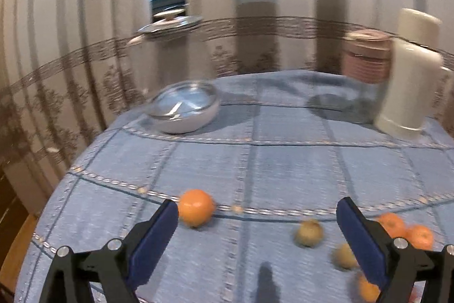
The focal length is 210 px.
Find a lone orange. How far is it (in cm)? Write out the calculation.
Pixel: (196, 207)
Endpoints: (178, 200), (212, 217)
Size in the image = sqrt((212 - 178)**2 + (217 - 200)**2) = 38 px
Physical size ~ 3.9 cm
Depth = focal length * physical size / size in the image = 210 * 3.9 / 38 = 21.6 cm
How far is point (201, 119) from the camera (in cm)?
36.0
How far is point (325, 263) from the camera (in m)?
0.171
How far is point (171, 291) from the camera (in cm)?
14.3
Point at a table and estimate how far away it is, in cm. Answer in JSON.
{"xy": [259, 162], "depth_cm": 28.7}
